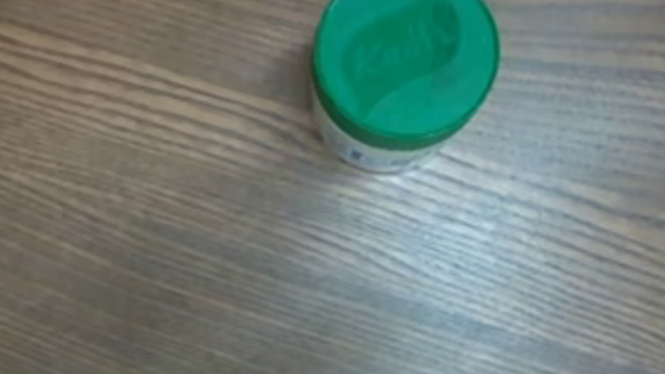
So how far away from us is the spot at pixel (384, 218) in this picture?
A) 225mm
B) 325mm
B
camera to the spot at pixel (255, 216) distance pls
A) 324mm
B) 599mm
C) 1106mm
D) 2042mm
A
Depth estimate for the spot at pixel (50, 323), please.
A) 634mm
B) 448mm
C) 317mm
C
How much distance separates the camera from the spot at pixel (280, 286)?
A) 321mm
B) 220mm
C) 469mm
A
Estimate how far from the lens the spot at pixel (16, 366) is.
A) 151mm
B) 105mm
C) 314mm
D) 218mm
C
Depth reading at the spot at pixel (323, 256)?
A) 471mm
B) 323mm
B
